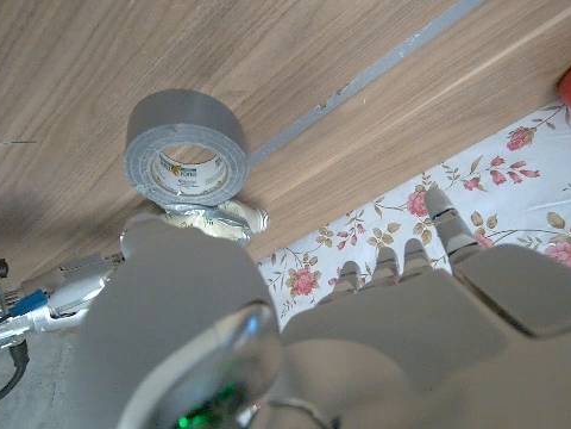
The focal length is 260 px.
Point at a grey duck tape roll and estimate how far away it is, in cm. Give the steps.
Position in the image: (180, 118)
Edges: (184, 89), (187, 202)
Apparent span = √((187 - 184)² + (202 - 89)²) = 113 px
True span ≈ 12.4 cm
Distance from the camera = focal length × true span / apparent span = 260 × 12.4 / 113 = 28.5 cm
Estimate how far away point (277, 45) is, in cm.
26.3
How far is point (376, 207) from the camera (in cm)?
55.3
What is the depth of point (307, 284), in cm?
59.1
